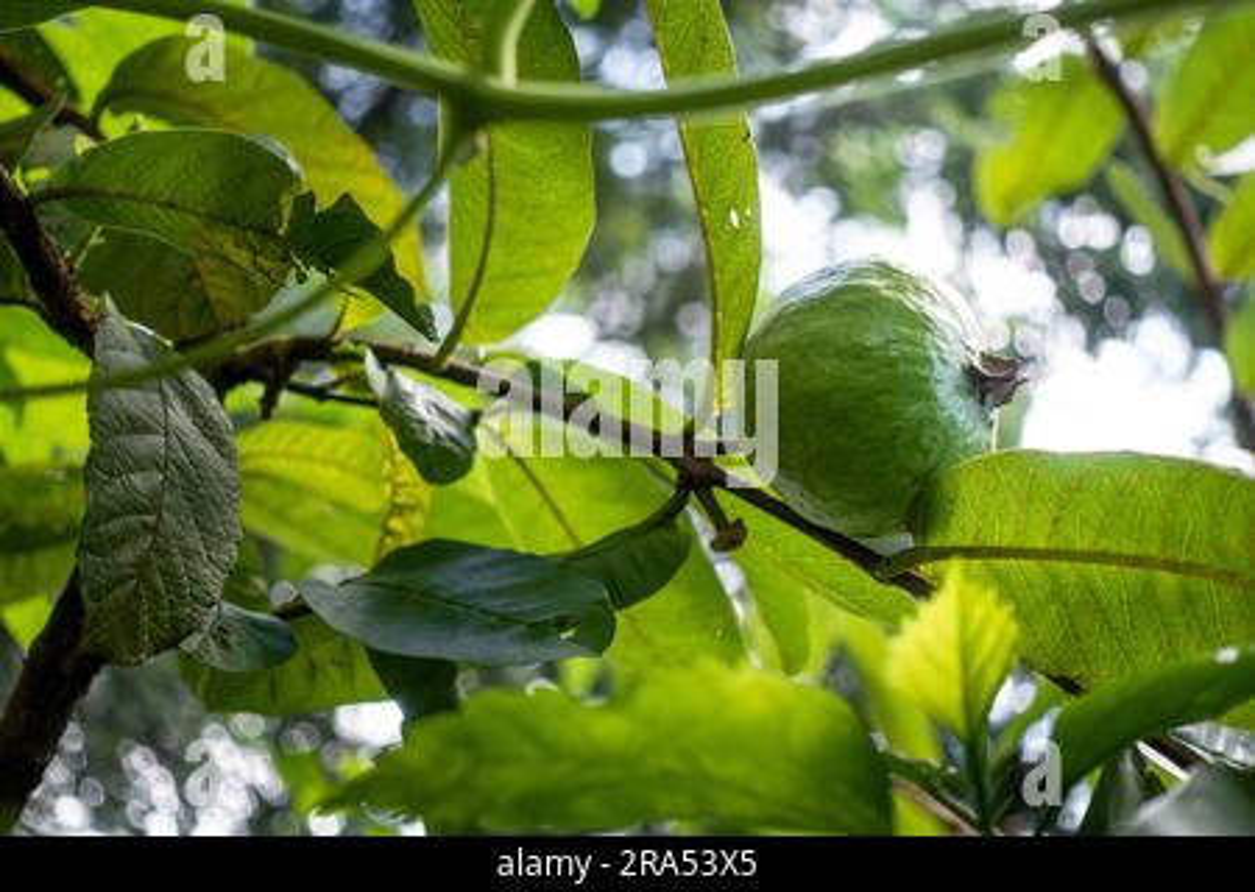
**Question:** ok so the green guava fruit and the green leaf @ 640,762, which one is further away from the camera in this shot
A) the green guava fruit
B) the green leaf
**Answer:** A

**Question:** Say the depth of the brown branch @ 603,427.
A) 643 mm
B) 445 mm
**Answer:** A

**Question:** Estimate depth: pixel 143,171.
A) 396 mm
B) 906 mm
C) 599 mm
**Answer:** C

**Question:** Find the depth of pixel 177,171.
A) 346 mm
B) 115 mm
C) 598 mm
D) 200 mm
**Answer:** C

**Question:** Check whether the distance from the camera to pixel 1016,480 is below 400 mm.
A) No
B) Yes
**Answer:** A

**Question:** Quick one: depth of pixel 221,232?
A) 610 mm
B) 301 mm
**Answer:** A

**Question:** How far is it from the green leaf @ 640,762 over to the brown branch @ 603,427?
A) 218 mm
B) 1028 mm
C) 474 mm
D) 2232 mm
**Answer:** A

